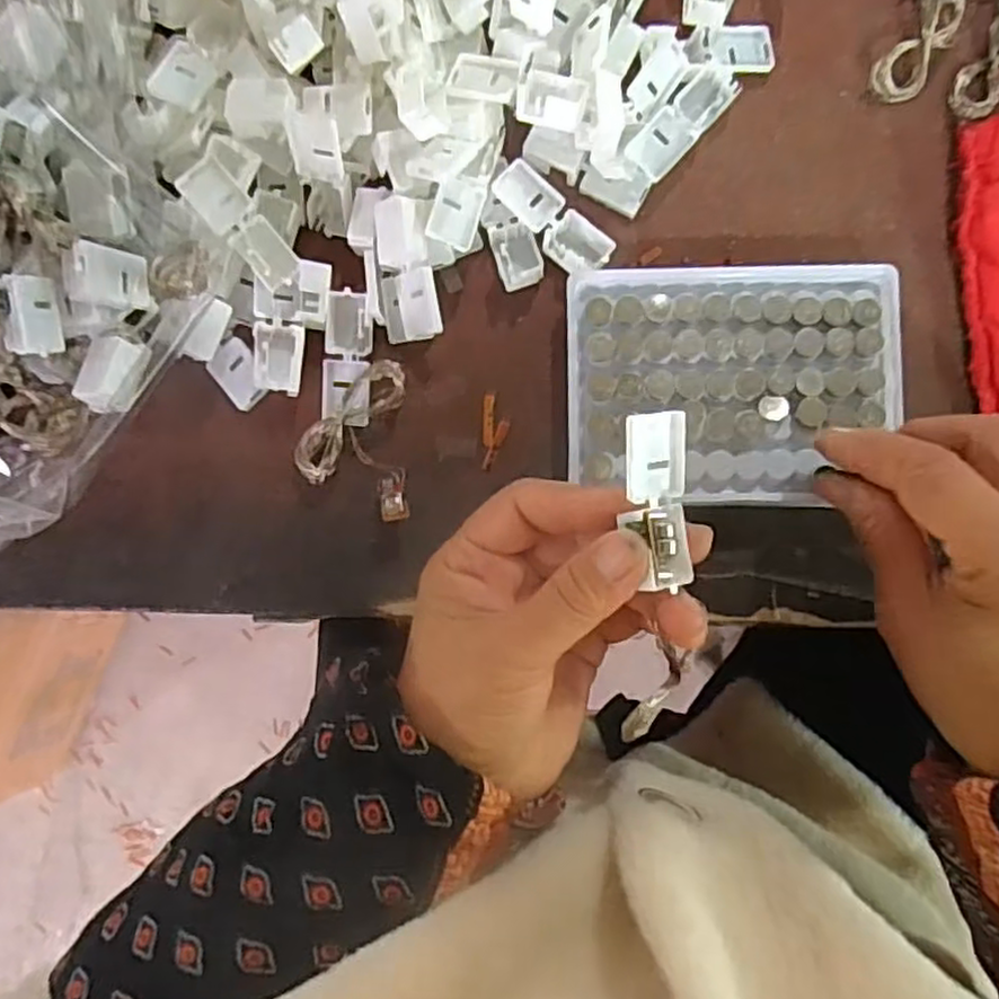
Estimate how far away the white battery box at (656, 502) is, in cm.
23.6
